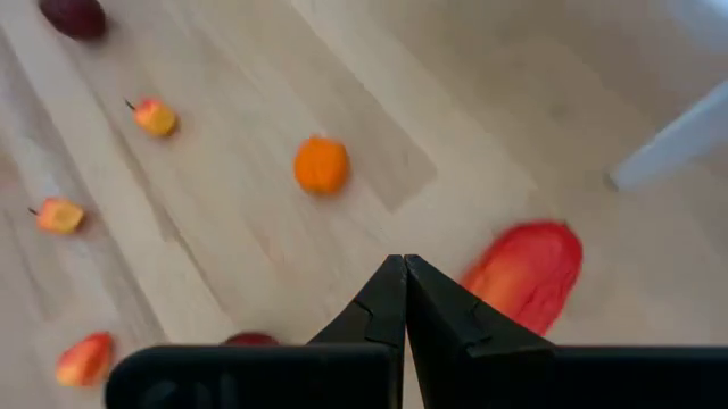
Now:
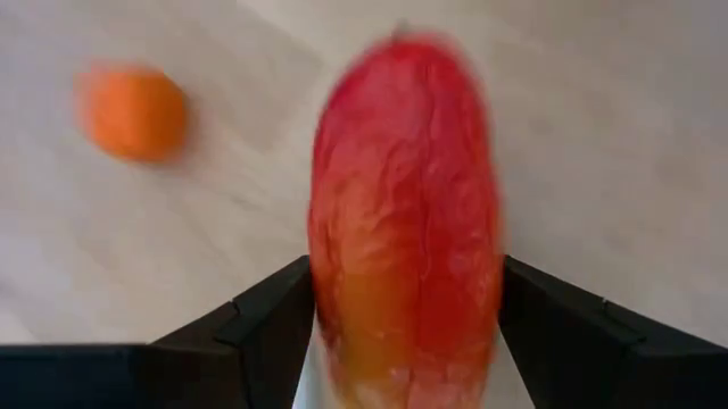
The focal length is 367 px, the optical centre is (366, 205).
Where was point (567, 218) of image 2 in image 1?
hidden
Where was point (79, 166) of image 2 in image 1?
[266, 180]
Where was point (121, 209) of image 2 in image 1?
[289, 214]
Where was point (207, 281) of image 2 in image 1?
[337, 272]
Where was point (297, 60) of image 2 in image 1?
[421, 165]
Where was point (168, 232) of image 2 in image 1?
[318, 237]
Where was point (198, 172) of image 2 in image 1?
[346, 208]
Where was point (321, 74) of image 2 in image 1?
[433, 177]
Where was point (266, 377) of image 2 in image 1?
on the gripper
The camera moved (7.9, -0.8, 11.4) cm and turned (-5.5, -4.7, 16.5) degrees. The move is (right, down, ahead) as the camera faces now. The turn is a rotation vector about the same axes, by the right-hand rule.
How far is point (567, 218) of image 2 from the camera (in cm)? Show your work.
Match in image 1: hidden, so can't triangulate
Depth ~ 12.5 cm
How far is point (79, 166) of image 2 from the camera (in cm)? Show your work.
Match in image 1: (266, 180)
Lens distortion: small
Without the rotation = (266, 180) rotated by (5.5, 4.7, -16.5) degrees = (289, 171)
Disparity in x = 289 - 79 = 210 px
Pixels from centre = 289 - 366 = -77 px
Depth = (focal length * move right - pixels from centre * move ahead) / disparity = (367 * 7.9 - (-77) * 11.4) / 210 = (2899.3 - (-877.8)) / 210 = 3777.1 / 210 = 18.0 cm
